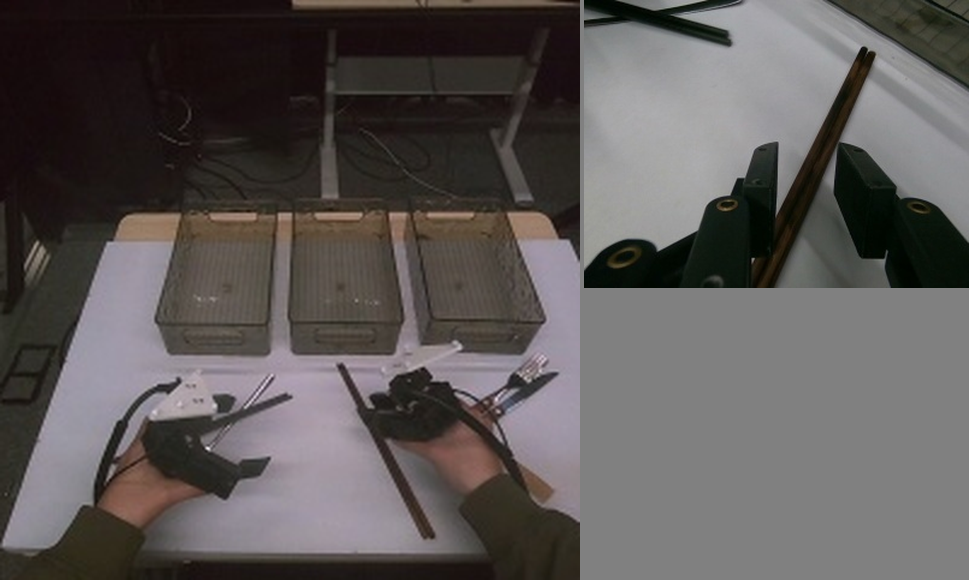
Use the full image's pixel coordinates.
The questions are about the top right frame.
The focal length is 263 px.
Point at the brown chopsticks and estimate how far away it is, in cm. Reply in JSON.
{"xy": [826, 157], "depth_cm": 11.7}
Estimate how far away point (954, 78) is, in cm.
13.7
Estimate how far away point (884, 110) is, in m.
0.136
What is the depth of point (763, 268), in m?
0.101
